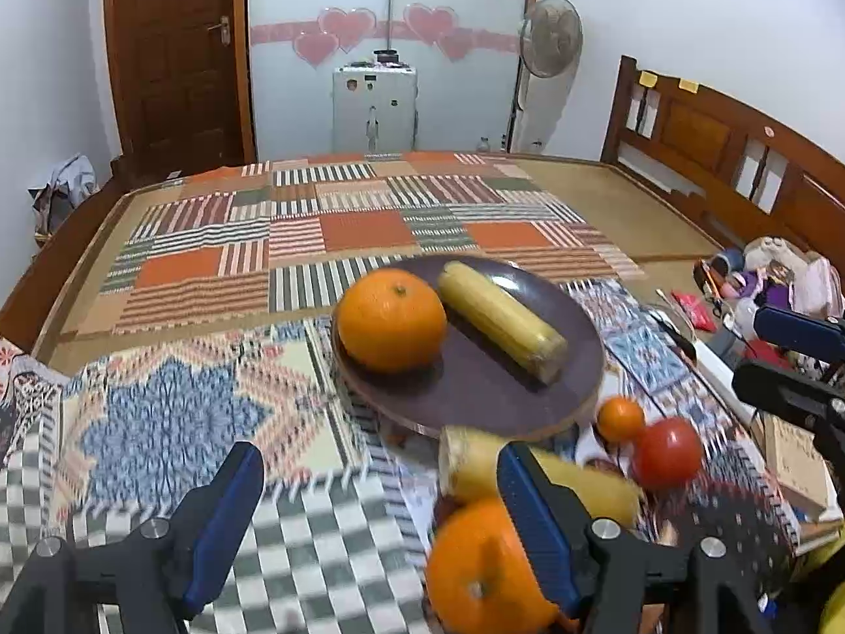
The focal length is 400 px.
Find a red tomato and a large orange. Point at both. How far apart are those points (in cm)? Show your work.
Red tomato: pixel (669, 452), depth ≈ 18.1 cm
Large orange: pixel (389, 319), depth ≈ 23.0 cm
Gap in the image plane ≈ 17.7 cm
Depth gap = 23.0 - 18.1 = 4.9 cm
Distance = √(gap in the image plane² + depth gap²) = √(17.7² + 4.9²) = 18.4 cm
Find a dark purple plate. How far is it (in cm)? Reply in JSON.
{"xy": [473, 386], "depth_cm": 25.7}
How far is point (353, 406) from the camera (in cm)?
25.7
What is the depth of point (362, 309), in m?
0.234
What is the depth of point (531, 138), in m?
1.937
